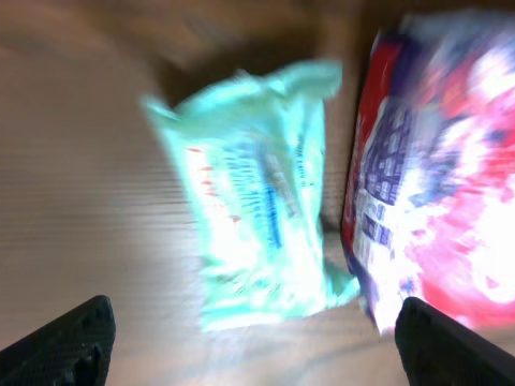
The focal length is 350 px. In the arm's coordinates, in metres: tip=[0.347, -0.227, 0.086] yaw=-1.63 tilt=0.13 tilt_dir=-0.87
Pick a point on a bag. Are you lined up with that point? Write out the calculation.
Bag: at (475, 182)
Where the gripper would land: (237, 221)
Gap right in the picture ≈ 0.084 m
Gap up in the picture ≈ 0.026 m
Picture right, in the arm's axes = (cos(yaw), sin(yaw)) = (cos(-1.63), sin(-1.63)) = (-0.059, -0.998)
Picture up, in the arm's axes = (-sin(yaw), cos(yaw)) = (0.998, -0.059)
Move = gap right × picture right + gap up × picture up = 0.084 × (-0.059, -0.998) + 0.026 × (0.998, -0.059) = (0.021, -0.085) m
Target = tip + move = (0.347, -0.227) + (0.021, -0.085) = (0.368, -0.312) m
Distance to move = √(0.021² + (-0.085)²) = 0.088 m
Lined up (within 0.02 m)? 0.088 ≥ 0.02, so no
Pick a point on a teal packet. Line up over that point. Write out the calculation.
Teal packet: at (255, 204)
Where the gripper would land: (237, 221)
Gap right in the picture ≈ 0.008 m
Gap up in the picture ≈ 0.010 m
Picture right, in the arm's axes = (cos(yaw), sin(yaw)) = (cos(-1.63), sin(-1.63)) = (-0.059, -0.998)
Picture up, in the arm's axes = (-sin(yaw), cos(yaw)) = (0.998, -0.059)
Move = gap right × picture right + gap up × picture up = 0.008 × (-0.059, -0.998) + 0.010 × (0.998, -0.059) = (0.010, -0.009) m
Target = tip + move = (0.347, -0.227) + (0.010, -0.009) = (0.357, -0.236) m
Distance to move = √(0.010² + (-0.009)²) = 0.013 m
Lined up before moving (within 0.02 m)? 0.013 < 0.02, so yes
